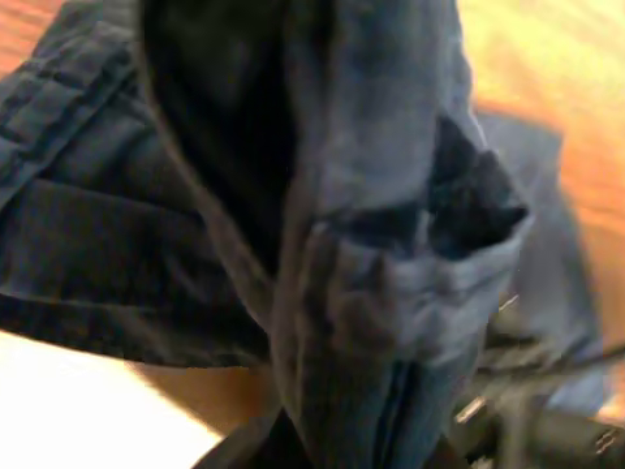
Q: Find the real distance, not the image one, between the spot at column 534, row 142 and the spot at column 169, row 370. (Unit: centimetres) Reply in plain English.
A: The estimated distance from the spot at column 169, row 370 to the spot at column 534, row 142 is 33.9 centimetres.
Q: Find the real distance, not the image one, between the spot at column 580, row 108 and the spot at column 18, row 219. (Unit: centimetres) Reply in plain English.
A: The estimated distance from the spot at column 18, row 219 to the spot at column 580, row 108 is 45.2 centimetres.
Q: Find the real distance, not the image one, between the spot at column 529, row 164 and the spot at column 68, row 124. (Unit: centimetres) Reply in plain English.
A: The estimated distance from the spot at column 68, row 124 to the spot at column 529, row 164 is 33.7 centimetres.
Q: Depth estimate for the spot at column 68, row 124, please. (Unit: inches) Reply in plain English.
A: The spot at column 68, row 124 is at a depth of 8.0 inches.
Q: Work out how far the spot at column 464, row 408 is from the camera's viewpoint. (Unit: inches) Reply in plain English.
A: The spot at column 464, row 408 is at a depth of 7.5 inches.
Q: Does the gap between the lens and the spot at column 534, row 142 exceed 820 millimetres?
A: nope
